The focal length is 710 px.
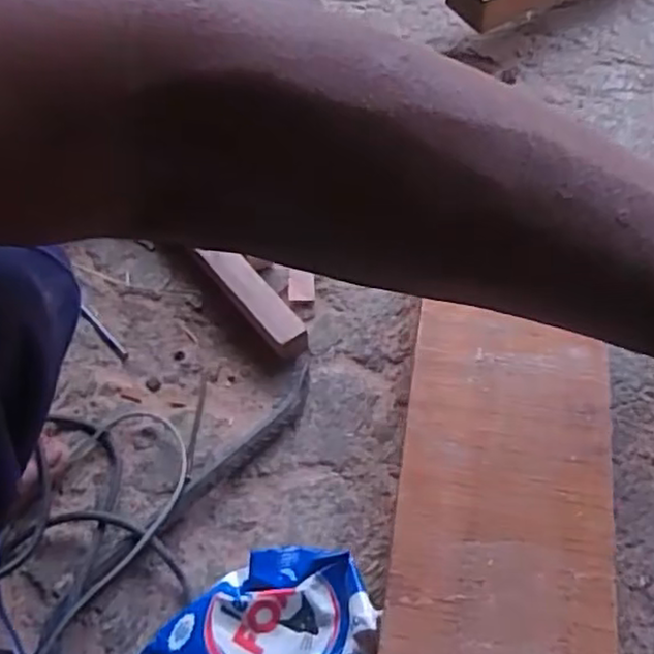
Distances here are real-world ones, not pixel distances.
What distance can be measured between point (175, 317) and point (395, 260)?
1.557 ft

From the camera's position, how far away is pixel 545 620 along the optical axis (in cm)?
46.7

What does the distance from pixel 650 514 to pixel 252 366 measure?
35.5cm

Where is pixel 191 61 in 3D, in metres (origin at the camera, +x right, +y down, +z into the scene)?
(-0.035, -0.069, 0.181)

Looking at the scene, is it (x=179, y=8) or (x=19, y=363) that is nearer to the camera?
(x=179, y=8)

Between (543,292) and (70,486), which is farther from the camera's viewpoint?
(70,486)

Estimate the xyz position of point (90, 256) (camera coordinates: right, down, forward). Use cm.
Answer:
(-22.9, -6.8, 68.7)

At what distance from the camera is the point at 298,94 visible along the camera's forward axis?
18.4 centimetres

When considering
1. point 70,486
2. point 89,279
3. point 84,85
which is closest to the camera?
point 84,85

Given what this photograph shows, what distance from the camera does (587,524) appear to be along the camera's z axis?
495 millimetres

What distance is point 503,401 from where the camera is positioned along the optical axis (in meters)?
0.54

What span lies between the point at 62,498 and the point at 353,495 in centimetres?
23.6

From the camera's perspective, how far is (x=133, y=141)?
7.37 inches

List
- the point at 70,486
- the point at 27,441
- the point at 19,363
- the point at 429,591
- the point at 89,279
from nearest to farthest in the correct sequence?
the point at 19,363 < the point at 27,441 < the point at 429,591 < the point at 70,486 < the point at 89,279

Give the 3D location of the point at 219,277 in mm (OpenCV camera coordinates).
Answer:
(-99, -46, 650)

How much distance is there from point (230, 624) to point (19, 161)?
0.41 meters

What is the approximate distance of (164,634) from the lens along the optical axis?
50.8cm

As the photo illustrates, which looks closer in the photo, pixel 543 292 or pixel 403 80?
pixel 403 80

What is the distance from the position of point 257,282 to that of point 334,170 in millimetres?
455

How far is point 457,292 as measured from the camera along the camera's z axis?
9.30 inches

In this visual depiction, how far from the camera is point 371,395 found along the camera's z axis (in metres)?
0.62

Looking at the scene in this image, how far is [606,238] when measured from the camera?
0.654 ft

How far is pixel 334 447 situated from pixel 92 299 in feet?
0.89
